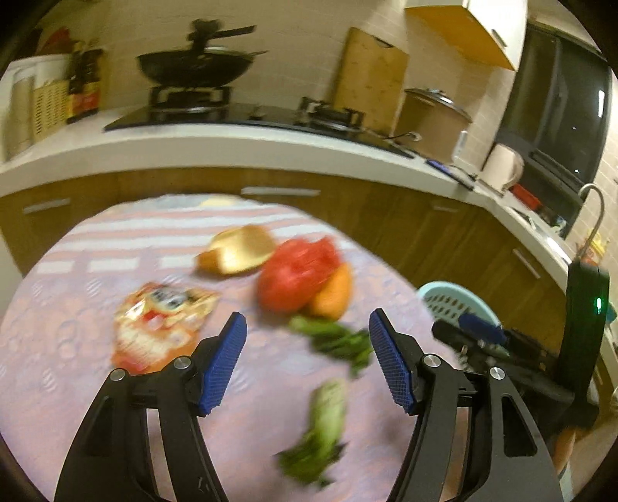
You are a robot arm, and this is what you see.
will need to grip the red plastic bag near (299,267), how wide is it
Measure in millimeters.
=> 52 mm
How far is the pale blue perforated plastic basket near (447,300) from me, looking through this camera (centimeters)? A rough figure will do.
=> 46 cm
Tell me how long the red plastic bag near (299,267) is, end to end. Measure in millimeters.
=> 84 mm
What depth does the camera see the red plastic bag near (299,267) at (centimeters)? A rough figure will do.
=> 20 cm
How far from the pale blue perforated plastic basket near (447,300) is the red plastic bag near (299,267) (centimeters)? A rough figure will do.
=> 42 cm
